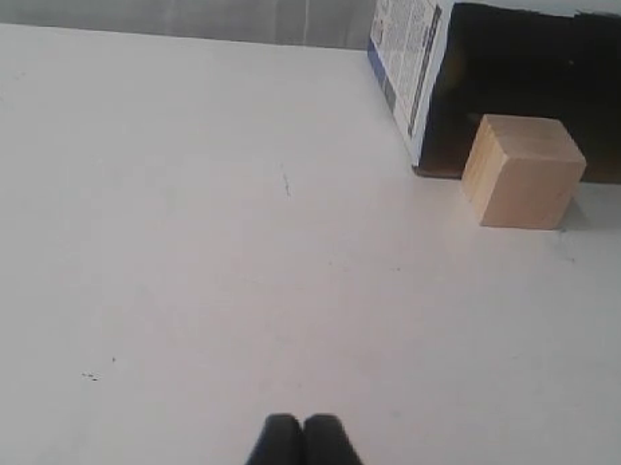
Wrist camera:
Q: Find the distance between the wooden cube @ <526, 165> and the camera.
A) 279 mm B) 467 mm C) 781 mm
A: B
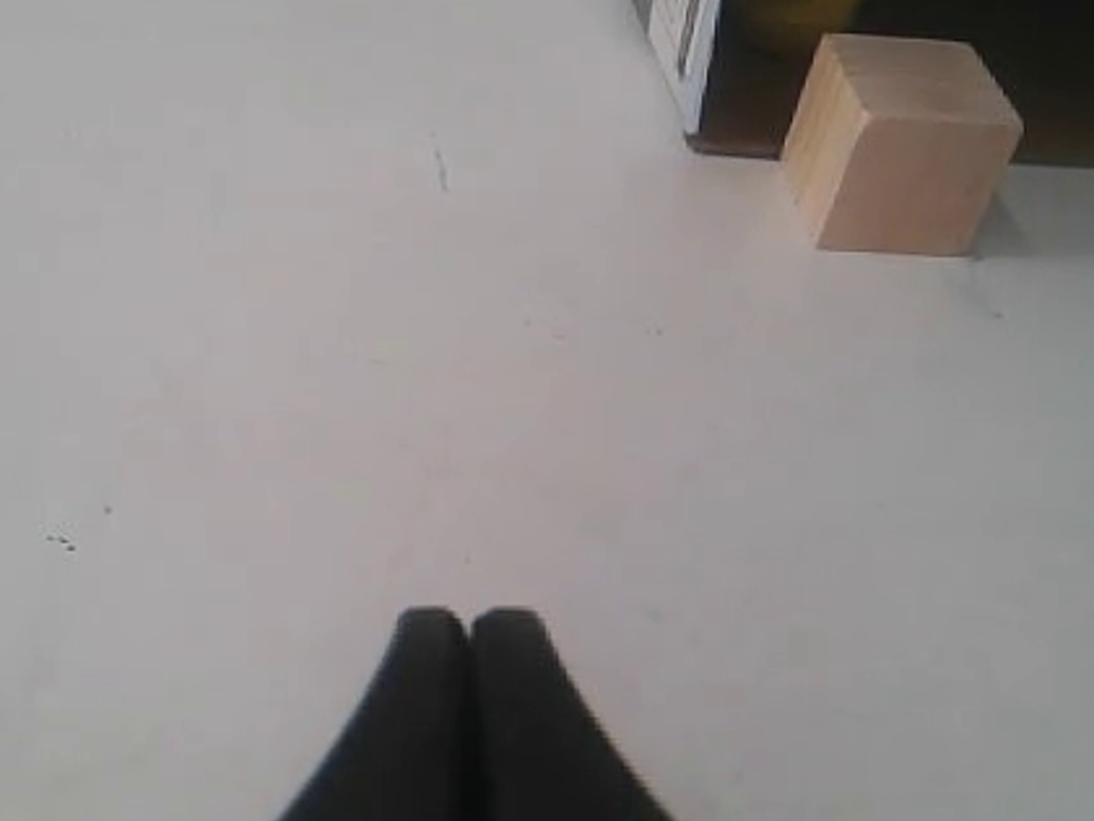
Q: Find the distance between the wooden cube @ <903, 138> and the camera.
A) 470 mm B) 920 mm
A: A
